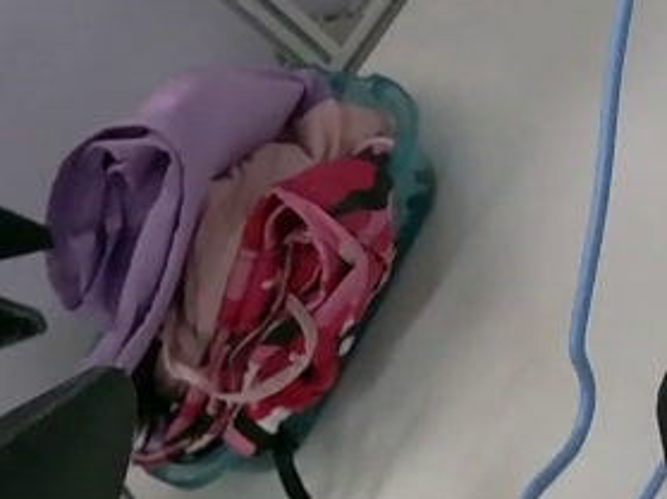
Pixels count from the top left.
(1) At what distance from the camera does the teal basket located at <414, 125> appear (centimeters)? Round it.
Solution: approximately 73 centimeters
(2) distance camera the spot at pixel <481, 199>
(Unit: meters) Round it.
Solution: approximately 0.75 meters
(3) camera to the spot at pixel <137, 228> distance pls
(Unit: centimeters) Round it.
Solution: approximately 63 centimeters
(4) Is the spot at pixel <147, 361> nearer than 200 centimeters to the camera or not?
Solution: yes
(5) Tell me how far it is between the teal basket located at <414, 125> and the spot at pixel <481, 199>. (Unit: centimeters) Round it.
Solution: approximately 8 centimeters
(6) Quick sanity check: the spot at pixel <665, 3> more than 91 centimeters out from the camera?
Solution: no
